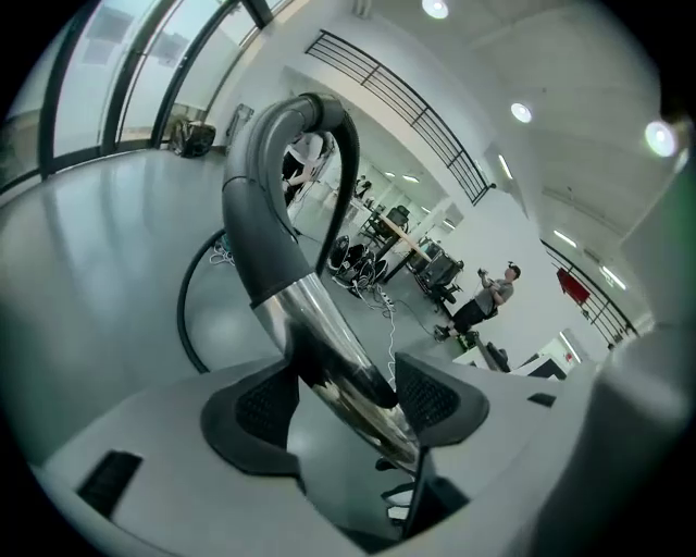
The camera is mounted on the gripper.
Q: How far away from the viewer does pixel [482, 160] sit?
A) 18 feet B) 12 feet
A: B
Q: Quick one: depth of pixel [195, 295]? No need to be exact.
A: 2 feet
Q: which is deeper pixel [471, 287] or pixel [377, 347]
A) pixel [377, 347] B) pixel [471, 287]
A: B
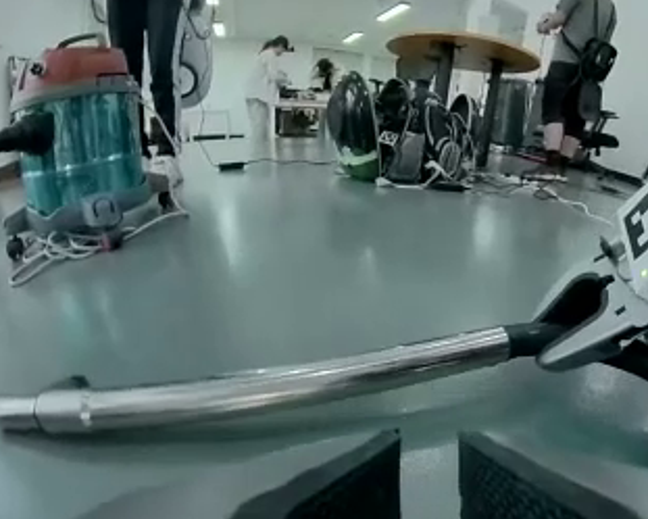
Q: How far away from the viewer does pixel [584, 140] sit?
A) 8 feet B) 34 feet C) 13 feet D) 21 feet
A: A
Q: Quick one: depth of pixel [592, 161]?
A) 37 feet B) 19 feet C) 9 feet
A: C
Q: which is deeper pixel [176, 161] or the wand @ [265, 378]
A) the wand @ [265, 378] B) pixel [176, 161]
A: B
